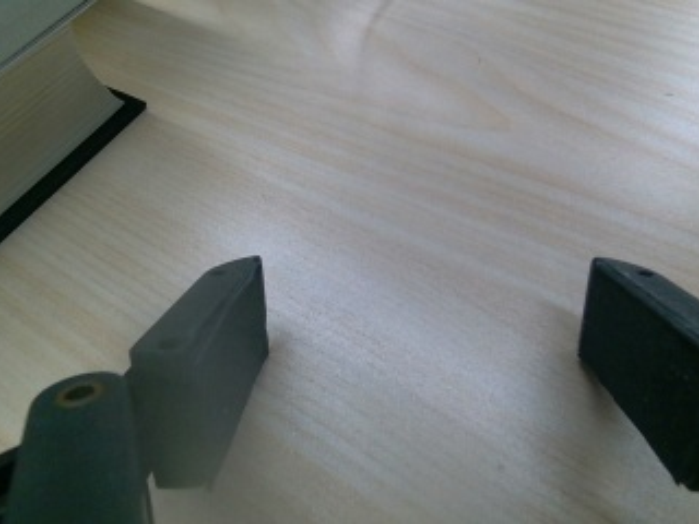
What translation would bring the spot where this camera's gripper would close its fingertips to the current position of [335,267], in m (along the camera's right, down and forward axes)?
(-0.020, -0.005, 0.006)

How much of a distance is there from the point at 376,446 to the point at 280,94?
10.7 cm

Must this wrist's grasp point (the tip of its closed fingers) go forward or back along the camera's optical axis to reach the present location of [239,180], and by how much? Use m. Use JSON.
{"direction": "forward", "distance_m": 0.021}

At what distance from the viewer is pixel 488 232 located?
0.391 ft

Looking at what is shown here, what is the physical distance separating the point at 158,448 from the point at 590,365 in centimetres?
8.3

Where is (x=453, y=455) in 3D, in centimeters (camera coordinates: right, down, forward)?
(2.1, 3.9, 9.4)

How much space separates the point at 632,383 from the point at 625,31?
5.33 inches

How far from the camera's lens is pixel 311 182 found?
131 millimetres

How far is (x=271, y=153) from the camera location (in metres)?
0.137

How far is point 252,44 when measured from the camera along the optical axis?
6.33 inches

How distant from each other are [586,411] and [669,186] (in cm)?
6.9

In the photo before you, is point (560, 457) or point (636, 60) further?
point (636, 60)

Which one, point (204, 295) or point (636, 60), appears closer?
point (204, 295)

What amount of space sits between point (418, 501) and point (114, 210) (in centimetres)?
10.4

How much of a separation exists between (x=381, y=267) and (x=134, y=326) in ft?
0.194

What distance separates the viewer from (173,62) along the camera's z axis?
0.521 feet

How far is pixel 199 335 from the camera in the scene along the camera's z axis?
6.5 centimetres

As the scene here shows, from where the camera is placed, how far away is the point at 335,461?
95mm

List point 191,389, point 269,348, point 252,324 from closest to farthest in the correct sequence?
point 191,389
point 252,324
point 269,348

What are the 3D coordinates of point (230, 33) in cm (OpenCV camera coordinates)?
(-4.0, -7.8, 16.4)

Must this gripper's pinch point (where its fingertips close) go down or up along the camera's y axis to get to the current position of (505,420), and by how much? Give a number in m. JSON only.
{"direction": "down", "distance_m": 0.027}

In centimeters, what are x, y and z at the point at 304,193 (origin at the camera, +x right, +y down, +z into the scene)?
(-1.2, -1.8, 12.9)

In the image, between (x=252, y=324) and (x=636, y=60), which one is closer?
(x=252, y=324)

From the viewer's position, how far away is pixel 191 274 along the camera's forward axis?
11.9cm

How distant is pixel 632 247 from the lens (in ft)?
0.375

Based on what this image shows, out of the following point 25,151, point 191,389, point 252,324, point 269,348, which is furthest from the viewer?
point 25,151

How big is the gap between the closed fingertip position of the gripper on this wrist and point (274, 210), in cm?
4.4
